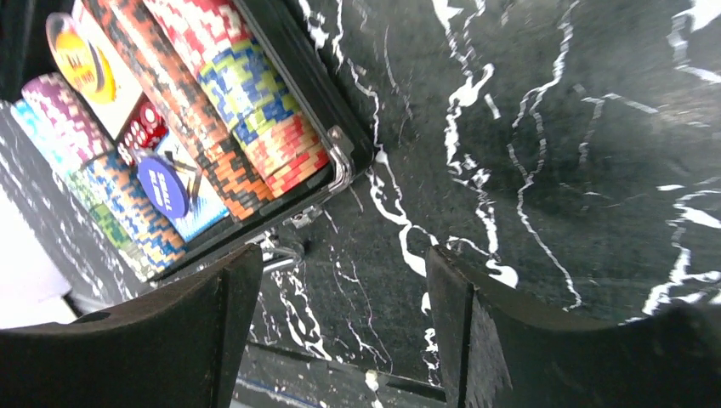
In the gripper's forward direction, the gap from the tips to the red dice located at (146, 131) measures 12.5 cm.
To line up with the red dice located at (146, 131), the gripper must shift left.
